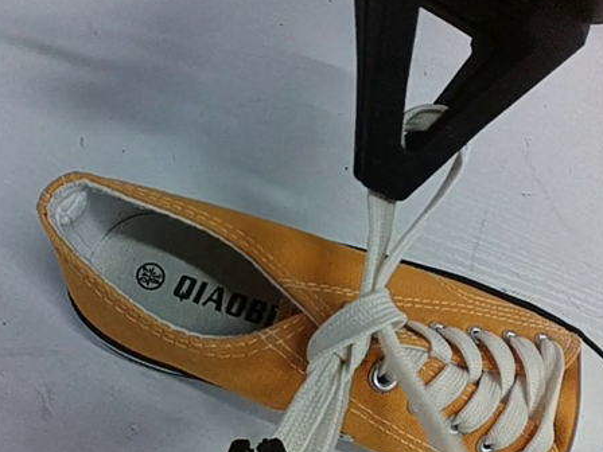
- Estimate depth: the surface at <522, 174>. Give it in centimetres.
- ~23.9 cm
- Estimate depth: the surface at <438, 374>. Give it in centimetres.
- ~13.4 cm
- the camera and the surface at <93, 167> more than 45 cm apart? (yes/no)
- no
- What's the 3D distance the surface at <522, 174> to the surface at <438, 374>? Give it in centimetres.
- ~15.4 cm
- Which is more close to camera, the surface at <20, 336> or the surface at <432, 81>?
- the surface at <20, 336>
